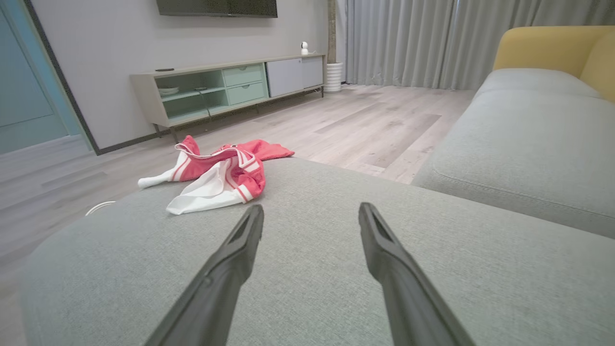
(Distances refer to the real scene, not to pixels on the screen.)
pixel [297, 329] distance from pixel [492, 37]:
3728 millimeters
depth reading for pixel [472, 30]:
2689 millimeters
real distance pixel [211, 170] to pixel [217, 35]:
2360 millimeters
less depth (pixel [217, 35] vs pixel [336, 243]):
pixel [336, 243]
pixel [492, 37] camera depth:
2602 millimeters
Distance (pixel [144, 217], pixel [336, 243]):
305 millimeters
